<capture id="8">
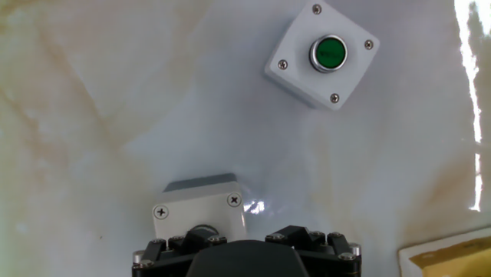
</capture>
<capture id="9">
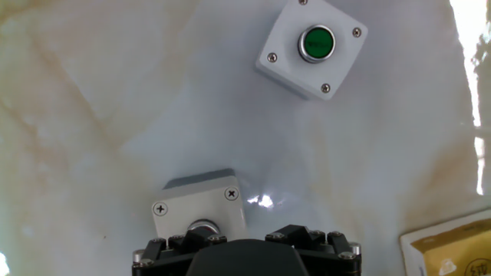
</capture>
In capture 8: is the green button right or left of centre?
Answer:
right
